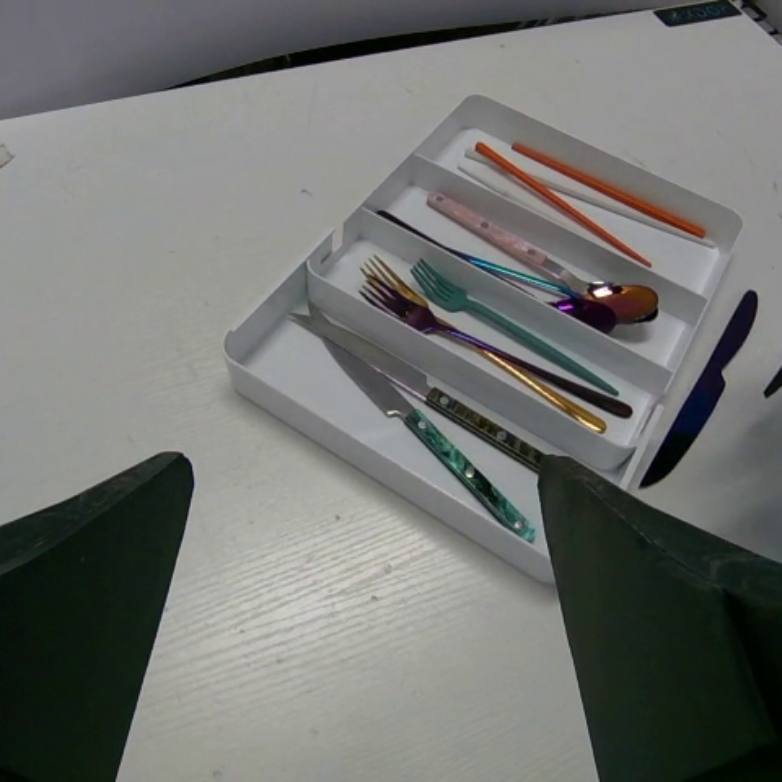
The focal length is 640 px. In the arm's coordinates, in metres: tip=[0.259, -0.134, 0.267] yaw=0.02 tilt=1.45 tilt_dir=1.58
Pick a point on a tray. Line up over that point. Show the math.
Tray: pixel (385, 456)
Spot straight below the gripper: (335, 663)
Offset right in the image: about 0.024 m
Offset up in the image: about 0.115 m
Image right, in the arm's axes = (cos(yaw), sin(yaw)) = (cos(0.02), sin(0.02)) = (1.000, 0.020)
Image up, in the arm's axes = (-sin(yaw), cos(yaw)) = (-0.020, 1.000)
Move = offset right * image right + offset up * image up = 0.024 * (1.000, 0.020) + 0.115 * (-0.020, 1.000) = (0.022, 0.115) m
New position = tip + move = (0.259, -0.134) + (0.022, 0.115) = (0.281, -0.019) m
Length of the move = sqrt(0.022^2 + 0.115^2) = 0.117 m
Lined up before the move (within 0.02 m)? 0.117 >= 0.02, so no
